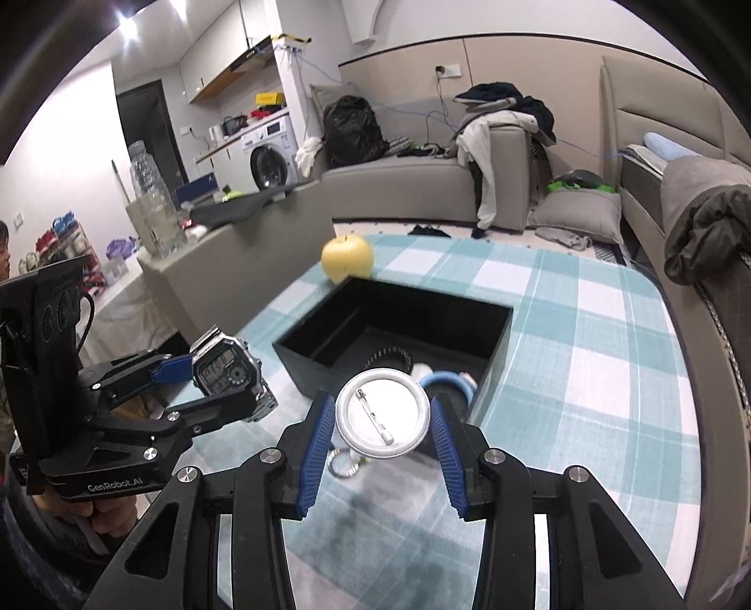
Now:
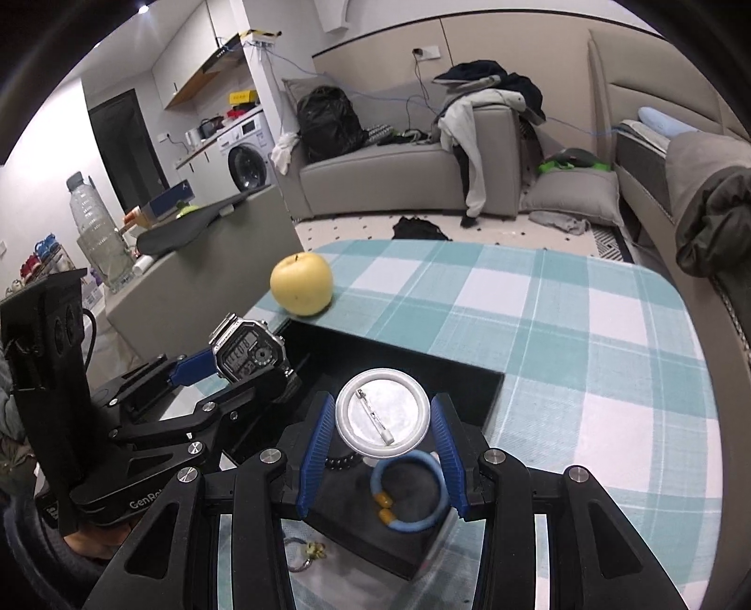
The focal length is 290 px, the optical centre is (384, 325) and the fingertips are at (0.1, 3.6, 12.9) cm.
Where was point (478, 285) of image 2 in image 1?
[490, 271]
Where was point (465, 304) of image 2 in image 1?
[480, 283]
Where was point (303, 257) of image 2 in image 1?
[351, 238]
